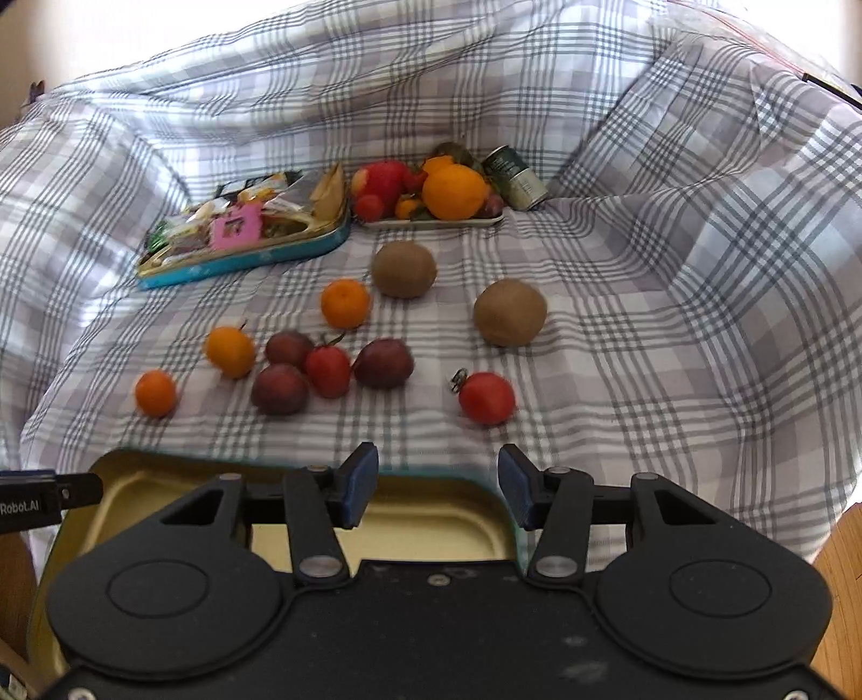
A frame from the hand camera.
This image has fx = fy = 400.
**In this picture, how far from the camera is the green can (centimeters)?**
51.1 cm

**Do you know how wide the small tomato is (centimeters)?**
3.7 cm

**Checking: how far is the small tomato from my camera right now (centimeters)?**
24.9 cm

